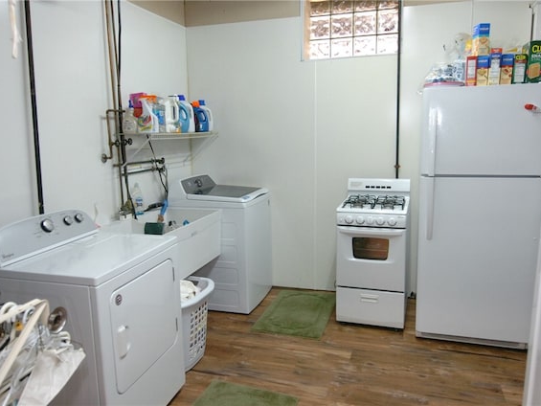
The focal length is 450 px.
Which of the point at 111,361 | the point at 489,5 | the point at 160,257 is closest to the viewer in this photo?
the point at 111,361

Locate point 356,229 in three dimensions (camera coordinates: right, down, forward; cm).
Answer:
(58, 18, 304)

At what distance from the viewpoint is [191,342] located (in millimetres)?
2629

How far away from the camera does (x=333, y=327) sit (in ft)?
10.4

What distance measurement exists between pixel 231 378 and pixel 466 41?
105 inches

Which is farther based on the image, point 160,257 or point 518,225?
point 518,225

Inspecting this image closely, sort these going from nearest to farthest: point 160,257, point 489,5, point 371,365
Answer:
point 160,257 < point 371,365 < point 489,5

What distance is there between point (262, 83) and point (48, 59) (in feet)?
5.87

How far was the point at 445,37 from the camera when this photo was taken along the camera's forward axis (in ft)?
10.8

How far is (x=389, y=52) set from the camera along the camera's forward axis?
3468 millimetres

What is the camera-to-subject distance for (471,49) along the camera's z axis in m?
2.94

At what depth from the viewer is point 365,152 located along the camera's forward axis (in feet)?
11.8

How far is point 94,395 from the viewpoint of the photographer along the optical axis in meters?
1.79

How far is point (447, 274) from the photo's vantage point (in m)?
2.85

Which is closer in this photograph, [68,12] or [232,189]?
[68,12]

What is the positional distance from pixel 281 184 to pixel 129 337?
2146 millimetres

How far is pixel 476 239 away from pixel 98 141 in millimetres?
2401

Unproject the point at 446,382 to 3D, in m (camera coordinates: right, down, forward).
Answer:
(0.97, 0.99, 2.50)

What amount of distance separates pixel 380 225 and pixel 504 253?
74cm

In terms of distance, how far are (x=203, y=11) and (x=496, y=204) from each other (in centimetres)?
272

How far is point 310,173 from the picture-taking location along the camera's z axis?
373cm

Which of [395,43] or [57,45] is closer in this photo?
[57,45]

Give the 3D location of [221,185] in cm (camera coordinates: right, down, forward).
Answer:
(-43, -15, 389)
